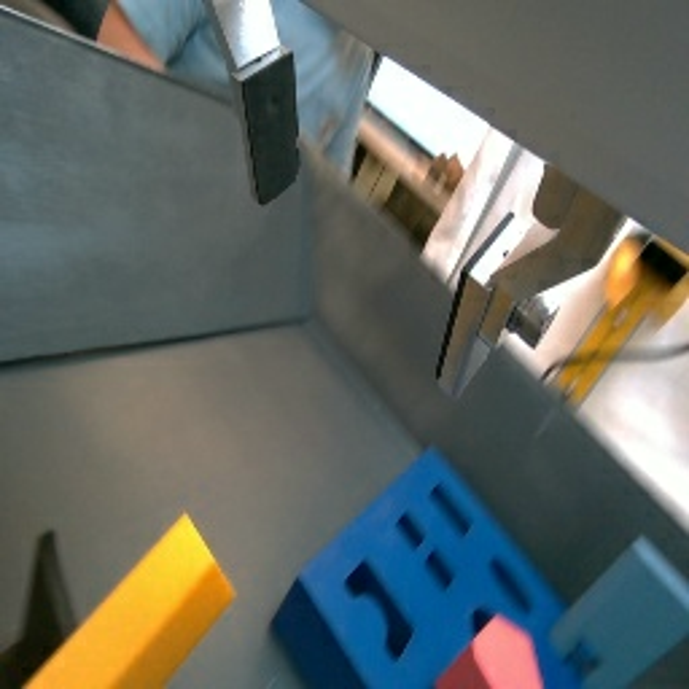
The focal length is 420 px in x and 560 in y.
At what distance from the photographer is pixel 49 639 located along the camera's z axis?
18.8cm

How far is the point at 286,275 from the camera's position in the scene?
57.4 cm

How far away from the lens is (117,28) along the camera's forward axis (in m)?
0.682

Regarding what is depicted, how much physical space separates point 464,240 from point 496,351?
0.127 metres

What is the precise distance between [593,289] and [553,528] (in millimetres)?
223

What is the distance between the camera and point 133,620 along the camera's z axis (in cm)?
14.3

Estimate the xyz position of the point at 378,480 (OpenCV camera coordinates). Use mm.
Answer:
(46, 113, 463)

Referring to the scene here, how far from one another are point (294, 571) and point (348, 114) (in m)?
0.820

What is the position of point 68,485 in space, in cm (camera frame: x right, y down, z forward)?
(-18.5, 7.3, 28.7)

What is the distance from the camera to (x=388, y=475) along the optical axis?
0.480 metres

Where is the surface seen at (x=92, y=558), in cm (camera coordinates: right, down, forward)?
(-15.6, 10.3, 26.6)

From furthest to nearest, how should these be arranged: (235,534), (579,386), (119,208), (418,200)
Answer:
(418,200), (579,386), (119,208), (235,534)

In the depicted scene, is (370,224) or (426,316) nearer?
(426,316)

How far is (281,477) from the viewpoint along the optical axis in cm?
39.3

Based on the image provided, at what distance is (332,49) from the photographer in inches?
33.76

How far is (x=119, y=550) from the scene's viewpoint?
0.913ft

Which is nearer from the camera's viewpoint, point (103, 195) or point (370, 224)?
point (103, 195)

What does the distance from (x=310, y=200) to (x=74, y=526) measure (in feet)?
1.476

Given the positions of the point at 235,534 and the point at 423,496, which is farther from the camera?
the point at 423,496

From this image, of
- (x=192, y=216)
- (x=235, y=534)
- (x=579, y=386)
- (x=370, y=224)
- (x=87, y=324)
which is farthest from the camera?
(x=370, y=224)

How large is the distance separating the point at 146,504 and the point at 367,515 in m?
0.170

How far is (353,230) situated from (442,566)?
359 mm

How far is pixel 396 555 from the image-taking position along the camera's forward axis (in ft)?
1.090
